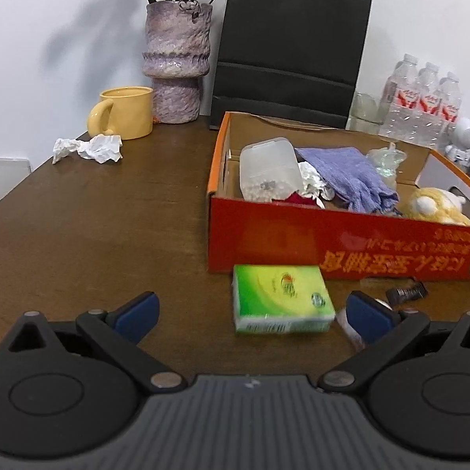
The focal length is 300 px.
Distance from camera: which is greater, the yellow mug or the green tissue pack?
the yellow mug
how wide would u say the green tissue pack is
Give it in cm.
approx. 6.7 centimeters
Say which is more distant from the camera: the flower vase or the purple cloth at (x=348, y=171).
the flower vase
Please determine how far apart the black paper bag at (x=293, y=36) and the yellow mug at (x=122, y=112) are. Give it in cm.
approx. 31.8 centimeters
